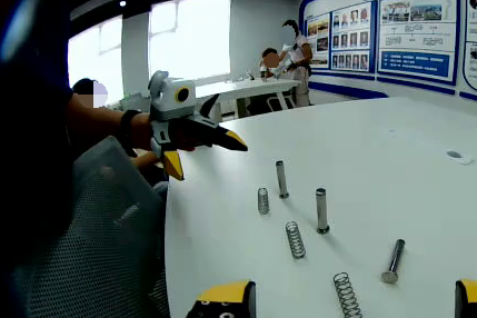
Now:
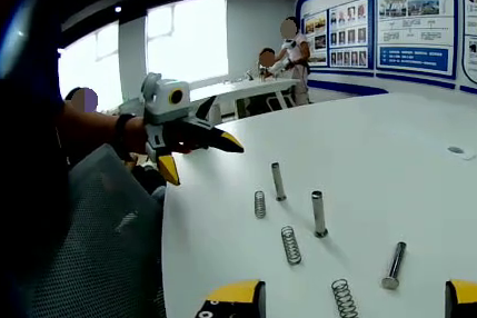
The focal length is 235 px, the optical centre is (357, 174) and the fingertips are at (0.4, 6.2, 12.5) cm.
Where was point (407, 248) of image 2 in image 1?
[405, 246]
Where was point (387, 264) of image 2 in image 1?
[386, 259]
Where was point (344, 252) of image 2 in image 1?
[345, 248]
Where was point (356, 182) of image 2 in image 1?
[357, 182]
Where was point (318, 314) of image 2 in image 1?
[320, 306]
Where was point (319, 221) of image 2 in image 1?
[322, 218]
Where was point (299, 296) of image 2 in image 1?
[302, 289]
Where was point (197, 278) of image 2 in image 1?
[197, 273]
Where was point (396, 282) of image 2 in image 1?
[395, 277]
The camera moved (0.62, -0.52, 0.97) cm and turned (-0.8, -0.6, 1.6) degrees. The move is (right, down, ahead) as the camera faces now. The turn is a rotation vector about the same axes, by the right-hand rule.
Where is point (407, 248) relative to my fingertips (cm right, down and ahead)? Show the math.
In image 1: (405, 246)
Lens distortion: small
With the camera's turn undone = (405, 246) rotated by (0.8, 0.6, -1.6) degrees = (409, 241)
Shift in y = 241 − 248 = -7 px, too small to triangulate
Depth ≈ 25.4 cm
Right of the camera ≈ 5.7 cm
Down from the camera ≈ 8.5 cm
Offset = (right, down, depth) − fingertips = (5.7, 8.5, 25.4) − (0.4, 6.2, 12.5) = (5.3, 2.3, 12.9) cm
Between the fingers? no
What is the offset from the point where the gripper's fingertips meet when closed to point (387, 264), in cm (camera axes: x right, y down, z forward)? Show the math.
In image 1: (386, 259)
Lens distortion: small
With the camera's turn undone = (386, 259) rotated by (0.8, 0.6, -1.6) degrees = (391, 255)
Shift in y = 255 − 264 = -9 px, too small to triangulate
Depth ≈ 23.4 cm
Right of the camera ≈ 3.2 cm
Down from the camera ≈ 9.5 cm
Offset = (right, down, depth) − fingertips = (3.2, 9.5, 23.4) − (0.4, 6.2, 12.5) = (2.8, 3.3, 10.9) cm
Between the fingers? no
